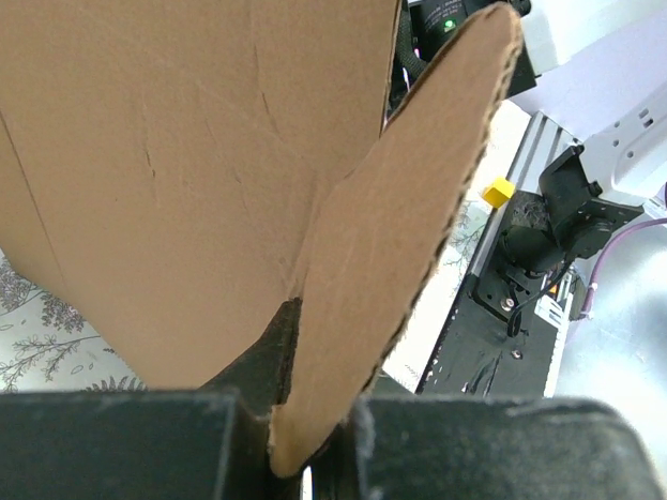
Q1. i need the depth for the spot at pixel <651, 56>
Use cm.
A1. Somewhere near 64.0 cm.

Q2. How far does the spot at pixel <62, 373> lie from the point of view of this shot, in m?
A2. It's 0.320 m away.

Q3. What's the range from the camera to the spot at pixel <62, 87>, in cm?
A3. I'd say 15.2 cm.

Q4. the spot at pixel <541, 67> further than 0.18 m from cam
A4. yep

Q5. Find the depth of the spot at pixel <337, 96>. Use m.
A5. About 0.098 m.

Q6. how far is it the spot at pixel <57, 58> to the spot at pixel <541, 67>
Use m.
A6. That's roughly 0.269 m.

